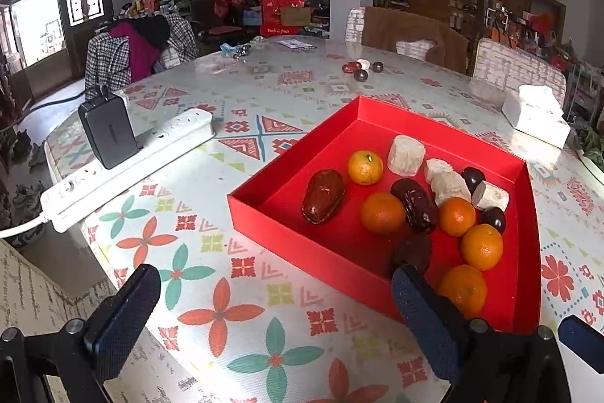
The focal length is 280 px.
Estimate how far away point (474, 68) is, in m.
0.726
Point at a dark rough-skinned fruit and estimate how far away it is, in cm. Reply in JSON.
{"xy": [472, 176], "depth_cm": 22.4}
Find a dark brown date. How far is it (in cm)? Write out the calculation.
Location: (326, 185)
Endpoints: (311, 222), (335, 170)
Span in the image = √((335 - 311)² + (222 - 170)²) = 57 px
Physical span ≈ 4.6 cm
Distance = focal length · physical span / span in the image = 280 · 4.6 / 57 = 22.6 cm
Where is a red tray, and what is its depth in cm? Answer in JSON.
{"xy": [333, 139], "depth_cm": 30.7}
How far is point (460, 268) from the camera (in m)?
0.138
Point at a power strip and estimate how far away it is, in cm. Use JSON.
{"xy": [71, 200], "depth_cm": 20.7}
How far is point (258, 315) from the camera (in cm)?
16.0
